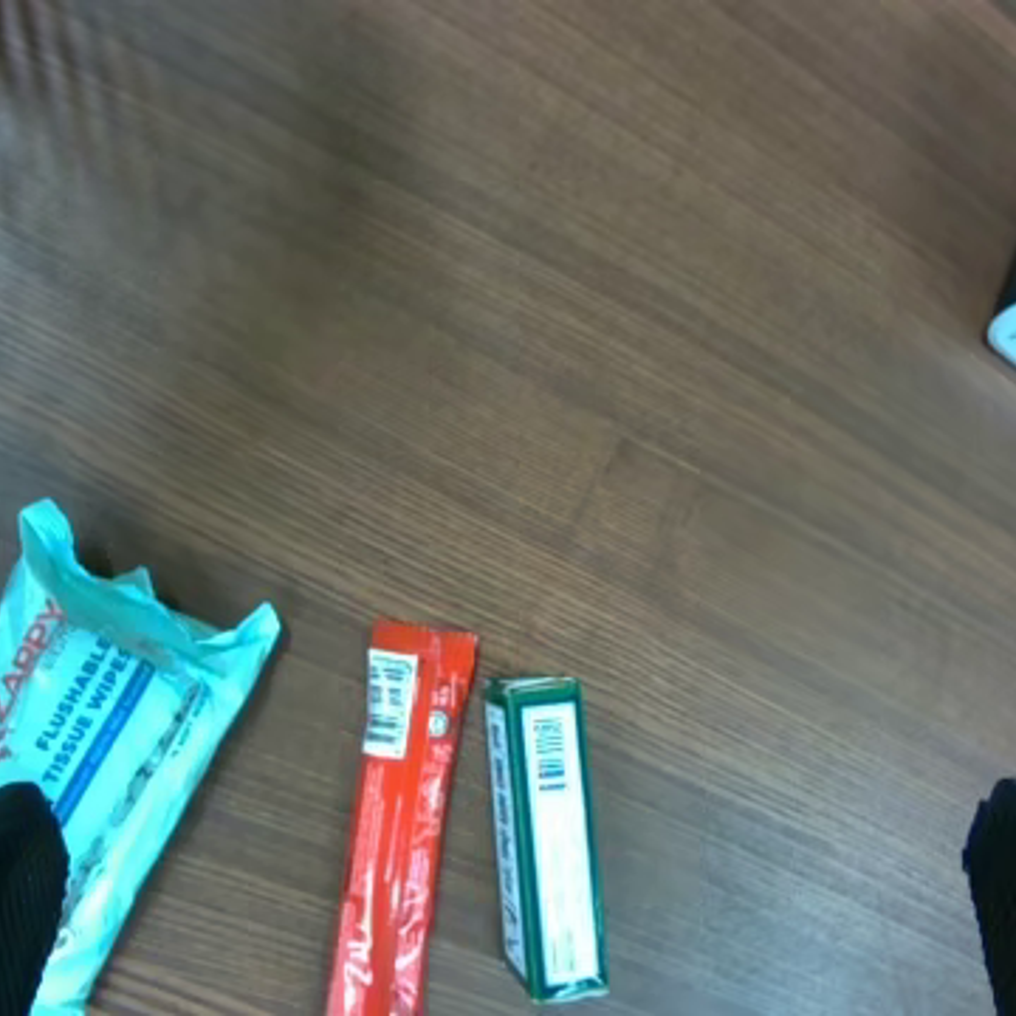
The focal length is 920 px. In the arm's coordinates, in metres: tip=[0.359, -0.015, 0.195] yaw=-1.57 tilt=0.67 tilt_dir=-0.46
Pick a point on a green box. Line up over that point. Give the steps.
Green box: at (554, 927)
Spot straight below the gripper: (300, 696)
Gap right in the picture ≈ 0.073 m
Gap up in the picture ≈ -0.066 m
Picture right, in the arm's axes = (cos(yaw), sin(yaw)) = (cos(-1.57), sin(-1.57)) = (0.001, -1.000)
Picture up, in the arm's axes = (-sin(yaw), cos(yaw)) = (1.000, 0.001)
Move = gap right · picture right + gap up · picture up = 0.073 · (0.001, -1.000) + (-0.066) · (1.000, 0.001) = (-0.066, -0.073) m
Goal = tip + move = (0.359, -0.015) + (-0.066, -0.073) = (0.293, -0.088) m
Length of the move = √((-0.066)² + (-0.073)²) = 0.098 m
Lined up already (within 0.02 m)? 0.098 ≥ 0.02, so no
